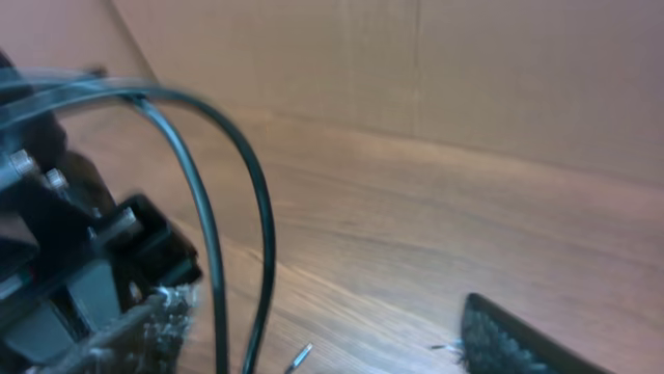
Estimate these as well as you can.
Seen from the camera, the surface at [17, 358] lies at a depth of 143 millimeters.
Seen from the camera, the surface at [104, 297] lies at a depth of 146 millimeters.
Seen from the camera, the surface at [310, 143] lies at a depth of 800 millimeters.
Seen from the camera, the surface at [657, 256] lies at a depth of 502 millimeters.
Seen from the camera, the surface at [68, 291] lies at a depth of 148 millimeters.
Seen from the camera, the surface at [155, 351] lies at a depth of 75 millimeters.
